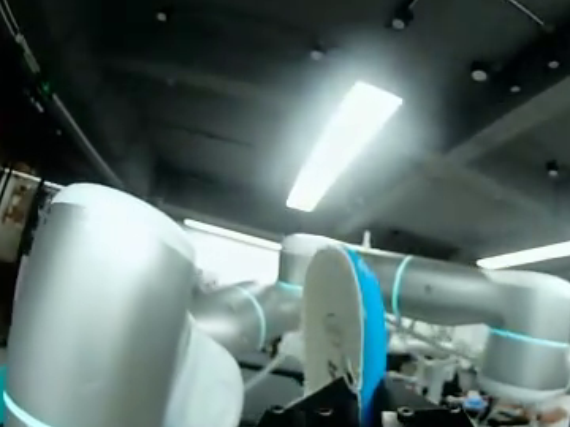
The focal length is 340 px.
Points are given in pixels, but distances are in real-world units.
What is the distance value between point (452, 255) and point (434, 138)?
8.002ft

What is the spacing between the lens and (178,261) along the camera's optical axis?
15.2 centimetres

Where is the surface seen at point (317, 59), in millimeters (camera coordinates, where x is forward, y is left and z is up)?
(2237, -179, 1117)

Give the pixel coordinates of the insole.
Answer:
(358, 329)

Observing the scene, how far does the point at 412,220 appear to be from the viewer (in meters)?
3.911

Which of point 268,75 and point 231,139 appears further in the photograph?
point 231,139

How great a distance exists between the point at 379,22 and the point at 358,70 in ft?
1.504

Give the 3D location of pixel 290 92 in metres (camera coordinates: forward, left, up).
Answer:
(2.631, -0.008, 0.990)

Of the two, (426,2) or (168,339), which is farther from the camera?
(426,2)

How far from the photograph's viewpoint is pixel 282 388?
203.8 cm

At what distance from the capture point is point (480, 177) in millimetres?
2557

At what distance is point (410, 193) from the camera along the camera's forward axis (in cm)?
339.0

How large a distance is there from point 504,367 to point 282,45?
93.04 inches

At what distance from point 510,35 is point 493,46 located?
0.147 m

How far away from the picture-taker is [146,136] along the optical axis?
392.7cm

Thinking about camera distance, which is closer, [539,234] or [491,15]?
[491,15]

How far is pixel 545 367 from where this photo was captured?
0.303m

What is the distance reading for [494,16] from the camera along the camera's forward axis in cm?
140.3
